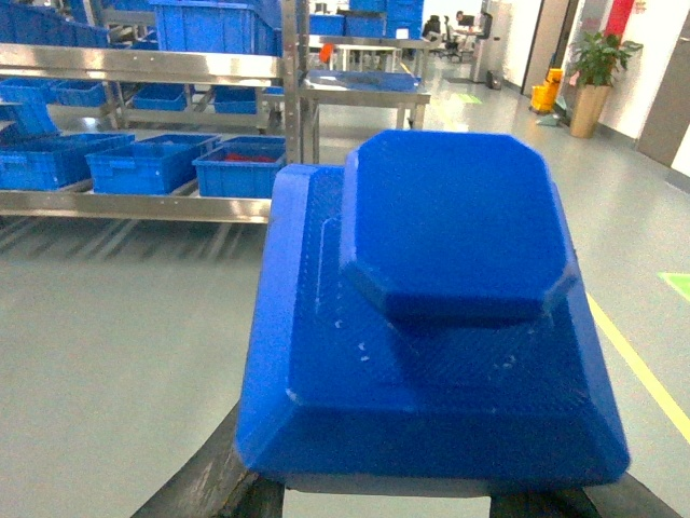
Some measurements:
### what depth is the stubby octagonal knob at <453, 221> at
No need to be exact.
approx. 2 in

### Tell which is farther away: the spot at pixel <575, 439> or the spot at pixel <192, 179>.
the spot at pixel <192, 179>

### Distance from camera to the spot at pixel <19, 158>: does it exceed 170 in?
nope

### I'd like to know the distance between the stubby octagonal knob at <453, 221> and the spot at pixel <285, 251>. No need to be exact.
approx. 1 in

### Find the distance between the spot at pixel <219, 439> and the camera. No need to be exact.
approx. 3 in

### Is the gap between the camera and the spot at pixel <216, 489> smaller than 5.3 in?
yep

